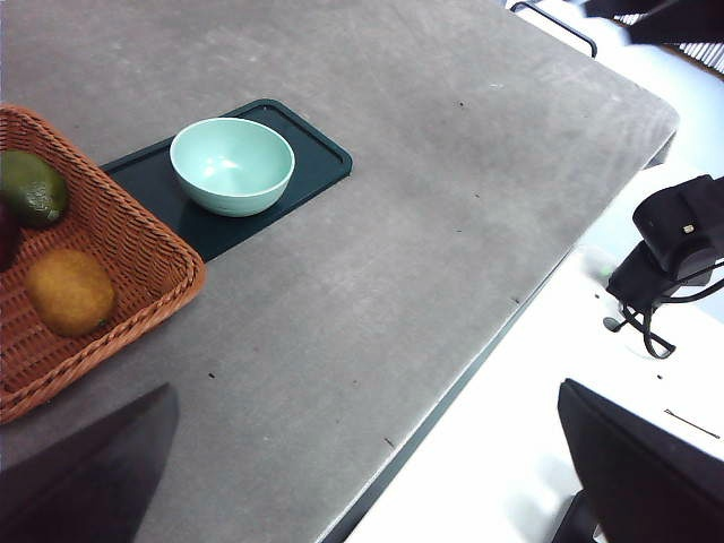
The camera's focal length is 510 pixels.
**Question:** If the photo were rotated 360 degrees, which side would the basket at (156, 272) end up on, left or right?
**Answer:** left

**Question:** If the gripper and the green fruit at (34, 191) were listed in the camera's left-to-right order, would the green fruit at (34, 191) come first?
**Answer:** yes

